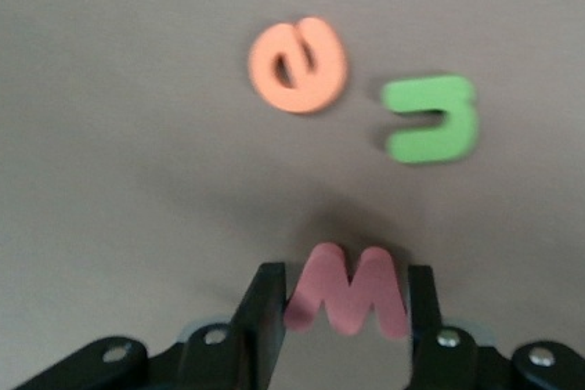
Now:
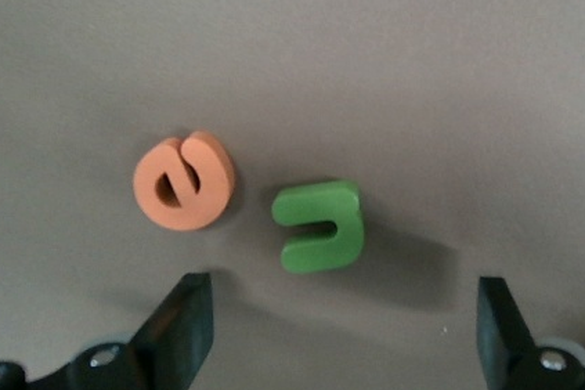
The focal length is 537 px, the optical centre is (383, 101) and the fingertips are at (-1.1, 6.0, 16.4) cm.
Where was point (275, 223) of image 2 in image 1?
[386, 109]
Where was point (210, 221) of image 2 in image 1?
[322, 105]
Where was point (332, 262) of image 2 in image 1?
[443, 152]
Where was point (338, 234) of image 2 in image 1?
[449, 124]
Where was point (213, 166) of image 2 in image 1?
[329, 46]
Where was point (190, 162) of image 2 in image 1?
[305, 42]
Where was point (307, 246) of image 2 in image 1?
[417, 136]
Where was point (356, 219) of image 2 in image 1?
[469, 108]
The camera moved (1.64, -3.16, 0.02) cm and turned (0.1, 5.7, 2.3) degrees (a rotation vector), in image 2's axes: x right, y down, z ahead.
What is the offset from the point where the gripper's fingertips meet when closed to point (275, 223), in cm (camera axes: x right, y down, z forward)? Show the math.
Match in image 1: (386, 109)
Lens distortion: small
Corrected for the turn = (386, 109) rotated by (-0.1, -5.7, -2.3) degrees = (333, 111)
Parallax in y = 111 − 223 = -112 px
Pixels from centre = 111 − 101 = 10 px
Depth = (focal length × move down − pixels from centre × move ahead) / parallax = (537 × (-3.16) − 10 × 0.02) / (-112) = (-1696.92 − 0.2) / (-112) = -1697.12 / (-112) = 15.2 cm
Right of the camera = (x − centre x) × depth / focal length = (275 − 383) × 15.2 / 537 = -3.1 cm
Down from the camera = (y − centre y) × depth / focal length = (223 − 101) × 15.2 / 537 = 3.5 cm
From the fingertips = (right, down, depth) − fingertips = (-3.1, 3.5, 15.2) − (-1.1, 6.0, 16.4) = (-2.0, -2.5, -1.2) cm
Between the fingers? no
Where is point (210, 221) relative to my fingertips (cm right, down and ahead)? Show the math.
Match in image 1: (322, 105)
Lens distortion: small
Corrected for the turn = (322, 105) rotated by (-0.1, -5.7, -2.3) degrees = (267, 110)
Parallax in y = 110 − 221 = -111 px
Pixels from centre = 110 − 101 = 9 px
Depth = (focal length × move down − pixels from centre × move ahead) / parallax = (537 × (-3.16) − 9 × 0.02) / (-111) = (-1696.92 − 0.18) / (-111) = -1697.1 / (-111) = 15.3 cm
Right of the camera = (x − centre x) × depth / focal length = (210 − 383) × 15.3 / 537 = -4.9 cm
Down from the camera = (y − centre y) × depth / focal length = (221 − 101) × 15.3 / 537 = 3.4 cm
From the fingertips = (right, down, depth) − fingertips = (-4.9, 3.4, 15.3) − (-1.1, 6.0, 16.4) = (-3.8, -2.6, -1.1) cm
Between the fingers? no
